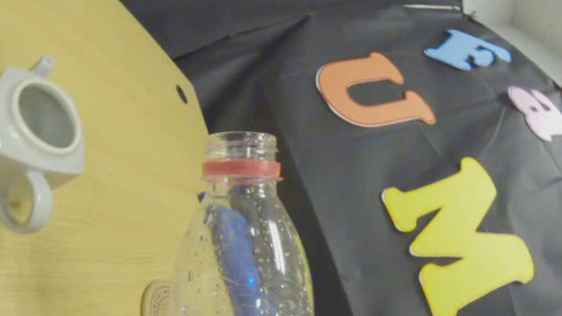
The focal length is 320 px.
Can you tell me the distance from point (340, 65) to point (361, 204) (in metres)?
0.570

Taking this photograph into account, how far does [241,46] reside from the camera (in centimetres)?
112.0

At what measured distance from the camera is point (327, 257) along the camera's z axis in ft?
2.058

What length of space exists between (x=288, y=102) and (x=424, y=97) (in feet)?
1.409

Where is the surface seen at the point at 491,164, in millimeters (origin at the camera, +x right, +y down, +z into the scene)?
(589, -20, 729)

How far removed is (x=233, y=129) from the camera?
0.881 m

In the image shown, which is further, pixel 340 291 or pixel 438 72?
pixel 438 72

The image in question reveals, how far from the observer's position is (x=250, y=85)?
98.3 cm

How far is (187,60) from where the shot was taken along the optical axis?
43.77 inches

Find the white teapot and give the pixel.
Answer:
(14, 145)

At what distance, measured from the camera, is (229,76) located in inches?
41.05

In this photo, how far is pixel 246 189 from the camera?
0.109 m

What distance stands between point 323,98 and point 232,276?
86.6cm

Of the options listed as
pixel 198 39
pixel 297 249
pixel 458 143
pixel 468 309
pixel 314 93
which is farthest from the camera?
pixel 198 39

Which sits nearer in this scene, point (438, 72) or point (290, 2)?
point (438, 72)

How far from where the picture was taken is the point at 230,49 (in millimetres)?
1117

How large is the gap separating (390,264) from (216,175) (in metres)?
0.609

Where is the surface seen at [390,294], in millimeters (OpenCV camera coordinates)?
(240, 308, 561)
